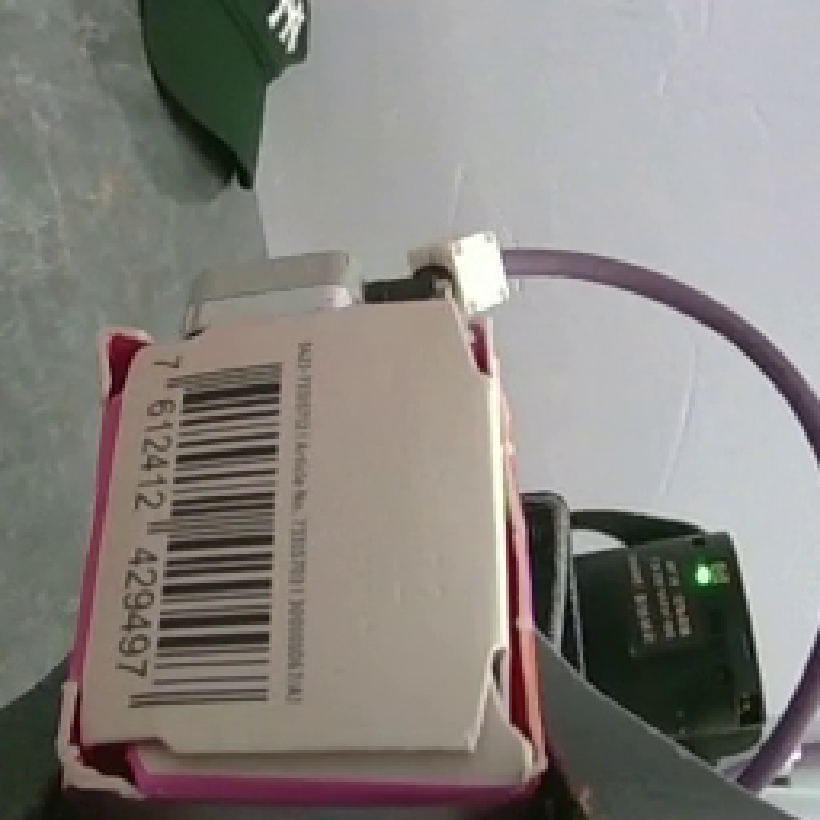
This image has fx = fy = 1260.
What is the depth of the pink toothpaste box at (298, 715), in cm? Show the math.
Physical size ~ 3.5 cm
Endpoints: (61, 738), (536, 694)
Size in pixels = sqrt((536 - 61)**2 + (738 - 694)**2) = 477 px
Distance from the camera = focal length * physical size / size in pixels = 1260 * 3.5 / 477 = 9.2 cm
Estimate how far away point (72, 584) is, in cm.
51.3
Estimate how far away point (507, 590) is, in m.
0.10
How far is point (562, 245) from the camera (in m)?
0.87
